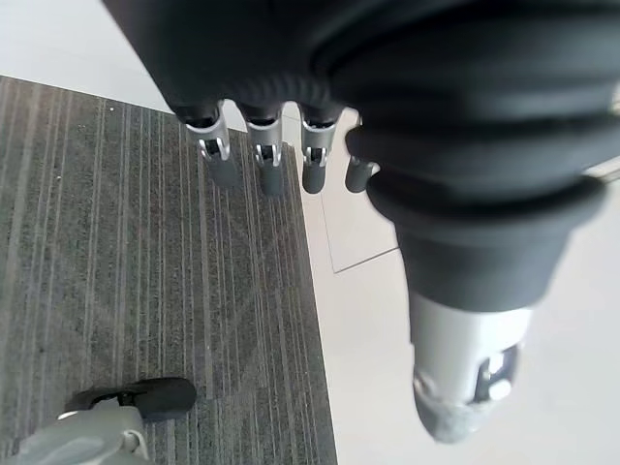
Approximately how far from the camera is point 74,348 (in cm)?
49.9

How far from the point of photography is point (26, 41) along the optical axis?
0.51 m

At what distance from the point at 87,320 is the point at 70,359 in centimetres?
6.6

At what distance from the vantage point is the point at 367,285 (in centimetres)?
58.9

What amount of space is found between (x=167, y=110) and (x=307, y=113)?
2.385 feet

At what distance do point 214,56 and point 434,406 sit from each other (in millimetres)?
88

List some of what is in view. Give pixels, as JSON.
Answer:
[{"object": "floor", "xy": [146, 263]}]

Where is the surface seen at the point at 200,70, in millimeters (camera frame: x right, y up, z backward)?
(-27, 42, -69)

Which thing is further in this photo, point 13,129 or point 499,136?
point 13,129

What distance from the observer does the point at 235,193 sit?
0.73 meters

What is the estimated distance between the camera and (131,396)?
0.48 metres

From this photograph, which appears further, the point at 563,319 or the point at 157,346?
the point at 157,346

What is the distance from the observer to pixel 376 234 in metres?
0.57

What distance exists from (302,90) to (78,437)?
0.38 m

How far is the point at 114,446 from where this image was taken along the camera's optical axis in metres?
0.30

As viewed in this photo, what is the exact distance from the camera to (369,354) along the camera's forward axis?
57.8 centimetres

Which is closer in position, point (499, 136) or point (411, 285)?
point (499, 136)

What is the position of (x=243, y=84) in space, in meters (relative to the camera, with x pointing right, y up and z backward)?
(-0.017, 0.039, -0.071)
